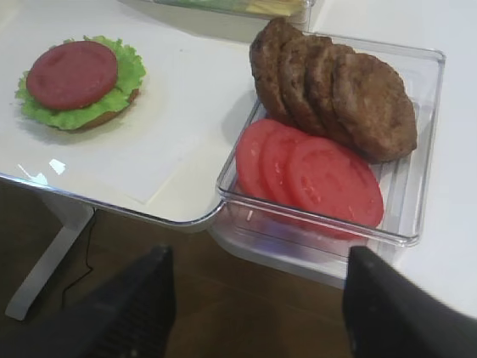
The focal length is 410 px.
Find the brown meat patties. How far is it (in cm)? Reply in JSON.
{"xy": [344, 93], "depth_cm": 30.1}
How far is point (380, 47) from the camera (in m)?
0.359
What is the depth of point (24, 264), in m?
1.170
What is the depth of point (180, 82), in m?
0.406
